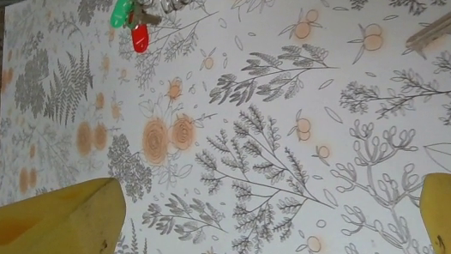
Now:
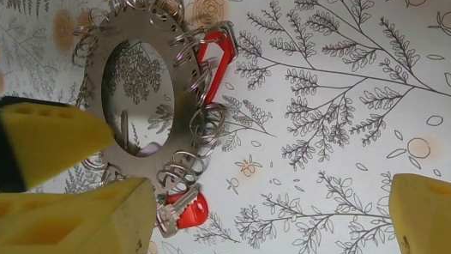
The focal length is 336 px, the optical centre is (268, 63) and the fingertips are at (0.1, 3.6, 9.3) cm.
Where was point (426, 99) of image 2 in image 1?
[315, 208]
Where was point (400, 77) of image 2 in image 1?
[299, 190]
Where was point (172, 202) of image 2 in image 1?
out of view
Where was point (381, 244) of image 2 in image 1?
out of view
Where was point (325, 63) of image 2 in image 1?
[255, 178]
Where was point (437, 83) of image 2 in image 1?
[320, 196]
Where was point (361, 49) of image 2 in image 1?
[275, 168]
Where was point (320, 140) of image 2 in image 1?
[255, 236]
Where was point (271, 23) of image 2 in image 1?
[221, 146]
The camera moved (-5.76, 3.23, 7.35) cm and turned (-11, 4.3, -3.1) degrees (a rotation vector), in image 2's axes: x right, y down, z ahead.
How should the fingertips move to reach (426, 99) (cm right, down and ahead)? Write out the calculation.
Match in image 1: (315, 208)
Lens distortion: small
Corrected for the turn = (315, 208) rotated by (11, -4.3, 3.1) degrees = (282, 137)
Parallax in x = 282 - 426 = -144 px
Pixels from centre = 282 - 268 = 14 px
Depth = (focal length · move right - pixels from centre · move ahead) / parallax = (336 · (-5.76) - 14 · 7.35) / (-144) = (-1935.36 - 102.9) / (-144) = -2038.26 / (-144) = 14.2 cm
Right of the camera = (x - centre x) · depth / focal length = (426 - 268) · 14.2 / 336 = 6.7 cm
Down from the camera = (y - centre y) · depth / focal length = (99 - 63) · 14.2 / 336 = 1.5 cm
From the fingertips = (right, down, depth) - fingertips = (6.7, 1.5, 14.2) - (0.1, 3.6, 9.3) = (6.6, -2.1, 4.9) cm
Would the fingertips close on that exact spot? no
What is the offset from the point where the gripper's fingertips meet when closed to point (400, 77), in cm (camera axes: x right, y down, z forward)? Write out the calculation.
Match in image 1: (299, 190)
Lens distortion: small
Corrected for the turn = (299, 190) rotated by (11, -4.3, 3.1) degrees = (268, 121)
Parallax in x = 268 - 400 = -132 px
Pixels from centre = 268 - 268 = 0 px
Depth = (focal length · move right - pixels from centre · move ahead) / parallax = (336 · (-5.76) - 0 · 7.35) / (-132) = (-1935.36 - 0) / (-132) = -1935.36 / (-132) = 14.7 cm
Right of the camera = (x - centre x) · depth / focal length = (400 - 268) · 14.7 / 336 = 5.8 cm
Down from the camera = (y - centre y) · depth / focal length = (77 - 63) · 14.7 / 336 = 0.6 cm
From the fingertips = (right, down, depth) - fingertips = (5.8, 0.6, 14.7) - (0.1, 3.6, 9.3) = (5.7, -3.0, 5.4) cm
Would the fingertips close on that exact spot? no
